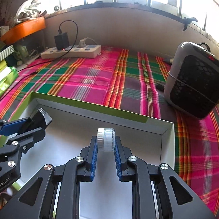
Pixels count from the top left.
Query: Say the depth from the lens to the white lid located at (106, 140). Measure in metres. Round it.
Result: 0.10
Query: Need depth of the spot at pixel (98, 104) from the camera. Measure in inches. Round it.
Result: 5
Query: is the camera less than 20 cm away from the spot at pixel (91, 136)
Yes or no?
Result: yes
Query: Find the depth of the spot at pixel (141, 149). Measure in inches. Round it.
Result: 5
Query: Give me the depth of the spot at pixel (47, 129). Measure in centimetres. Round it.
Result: 14
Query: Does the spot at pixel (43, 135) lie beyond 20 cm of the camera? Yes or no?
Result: no
